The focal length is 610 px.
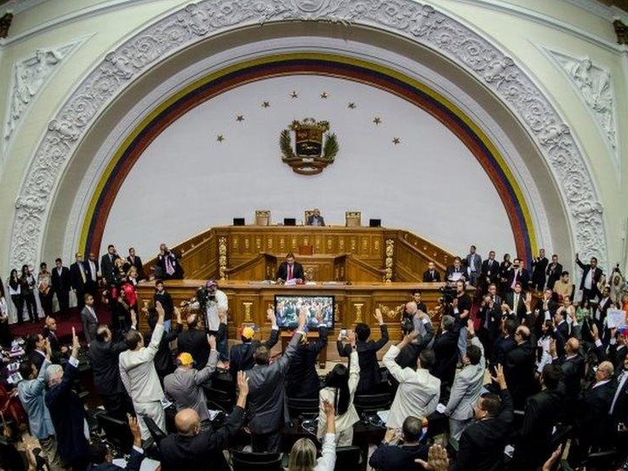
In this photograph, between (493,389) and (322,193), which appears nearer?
(493,389)

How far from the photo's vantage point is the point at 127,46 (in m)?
14.2

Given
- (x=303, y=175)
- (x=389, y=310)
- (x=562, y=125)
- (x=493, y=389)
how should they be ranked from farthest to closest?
1. (x=303, y=175)
2. (x=562, y=125)
3. (x=389, y=310)
4. (x=493, y=389)

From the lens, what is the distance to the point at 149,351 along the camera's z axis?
6.15m

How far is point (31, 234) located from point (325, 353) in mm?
8018

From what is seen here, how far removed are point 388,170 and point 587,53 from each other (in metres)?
5.75

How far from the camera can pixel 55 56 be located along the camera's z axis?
46.4 ft

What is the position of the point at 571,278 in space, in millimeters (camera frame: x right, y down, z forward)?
(6230, 1037, 14627)

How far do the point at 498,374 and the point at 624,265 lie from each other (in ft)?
34.4

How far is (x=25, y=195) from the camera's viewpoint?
14.0 meters

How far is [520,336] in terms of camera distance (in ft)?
22.1

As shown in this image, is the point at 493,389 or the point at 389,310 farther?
the point at 389,310

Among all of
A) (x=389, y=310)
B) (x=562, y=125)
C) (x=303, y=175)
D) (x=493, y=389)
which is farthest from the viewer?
(x=303, y=175)

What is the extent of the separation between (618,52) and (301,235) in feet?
29.2

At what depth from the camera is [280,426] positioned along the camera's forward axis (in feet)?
18.8

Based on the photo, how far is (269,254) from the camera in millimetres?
15158

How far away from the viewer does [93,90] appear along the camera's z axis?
14302mm

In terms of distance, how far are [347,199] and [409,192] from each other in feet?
5.73

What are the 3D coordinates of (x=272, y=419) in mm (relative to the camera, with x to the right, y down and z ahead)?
(-386, 1705, 5644)

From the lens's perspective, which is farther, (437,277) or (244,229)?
(244,229)

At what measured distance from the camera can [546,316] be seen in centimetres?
1001

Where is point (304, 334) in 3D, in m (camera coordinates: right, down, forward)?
(-0.10, 1.05, 6.46)

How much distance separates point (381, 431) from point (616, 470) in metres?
2.13
